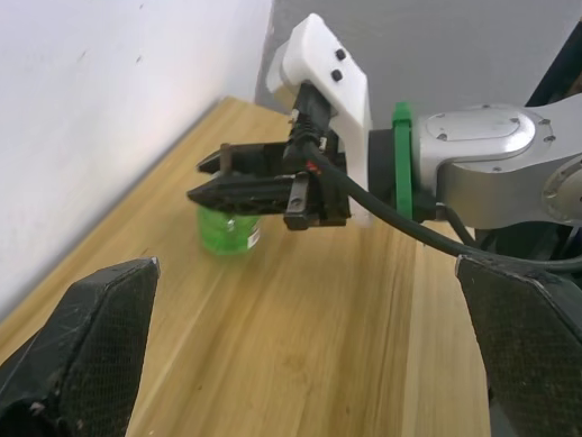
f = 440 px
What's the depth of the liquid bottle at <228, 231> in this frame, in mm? The depth is 311 millimeters.
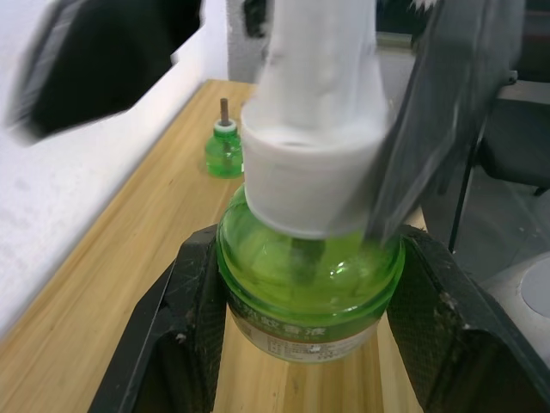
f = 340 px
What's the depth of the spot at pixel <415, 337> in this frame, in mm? The depth is 70 millimeters.
